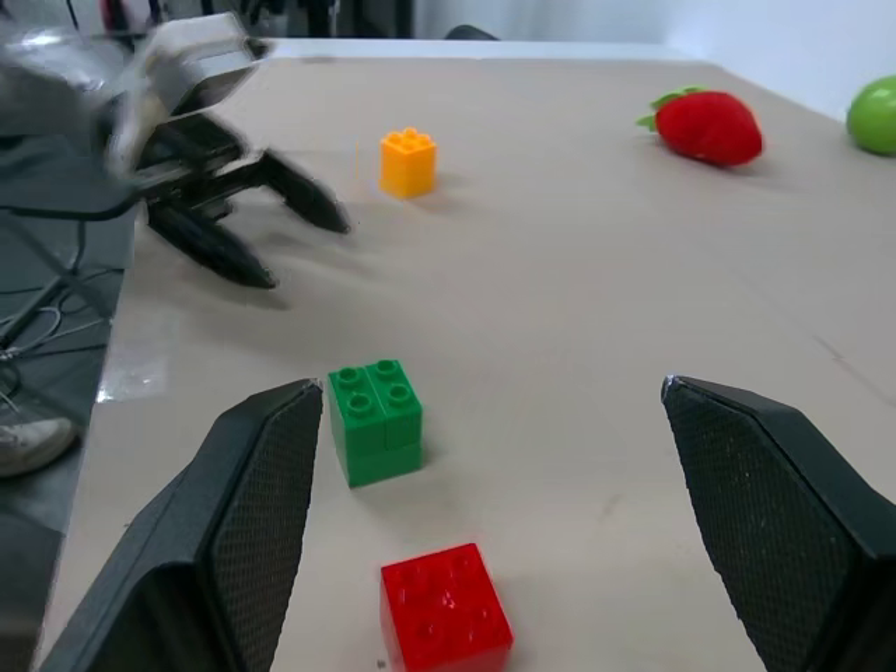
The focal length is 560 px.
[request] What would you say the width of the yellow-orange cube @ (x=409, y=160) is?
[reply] About 1.6in.
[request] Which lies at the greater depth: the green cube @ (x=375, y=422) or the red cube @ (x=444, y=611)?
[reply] The green cube.
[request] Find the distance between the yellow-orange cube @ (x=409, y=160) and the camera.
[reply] About 15.3in.
